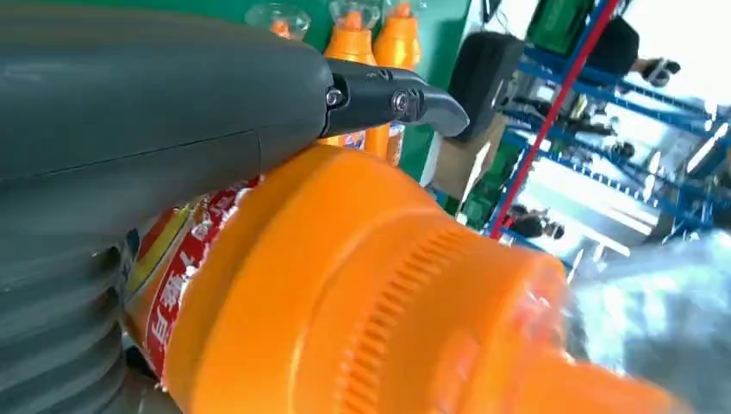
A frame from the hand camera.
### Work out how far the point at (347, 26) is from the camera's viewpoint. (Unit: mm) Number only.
432

